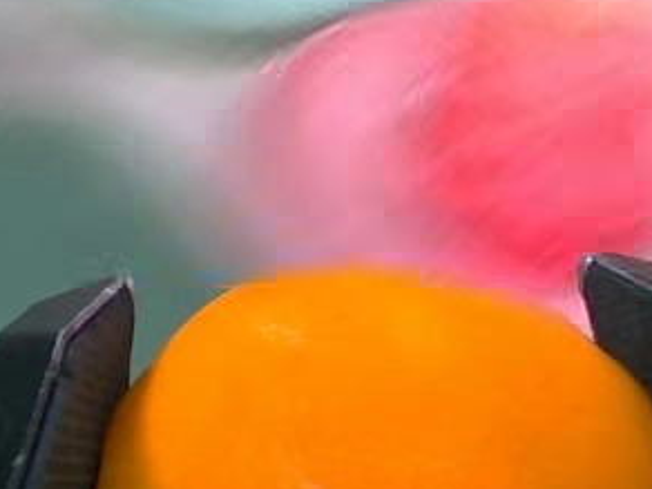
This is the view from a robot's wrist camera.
- Compute the depth of pixel x=148, y=150 in camera coordinates.
- 28.1 cm
- Which of these is closer to the viewer: pixel x=612, y=340 or pixel x=284, y=193?
- pixel x=612, y=340
- Ranking pixel x=521, y=248 and pixel x=264, y=356 by distance from the camera, which comes out farther?
- pixel x=521, y=248
